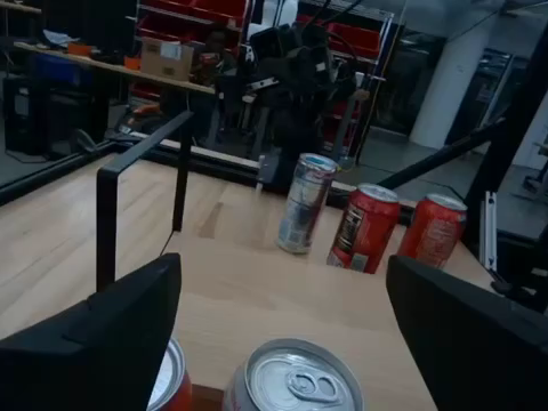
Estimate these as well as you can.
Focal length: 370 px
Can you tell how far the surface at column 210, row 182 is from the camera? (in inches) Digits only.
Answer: 28.5
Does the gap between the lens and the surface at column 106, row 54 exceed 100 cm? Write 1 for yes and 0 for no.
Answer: 1
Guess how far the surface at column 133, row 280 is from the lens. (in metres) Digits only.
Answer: 0.083
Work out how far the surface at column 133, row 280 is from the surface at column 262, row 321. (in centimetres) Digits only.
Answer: 24.7
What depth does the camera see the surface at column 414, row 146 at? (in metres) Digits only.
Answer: 4.989
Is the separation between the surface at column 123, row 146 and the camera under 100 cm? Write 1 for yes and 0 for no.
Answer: 1
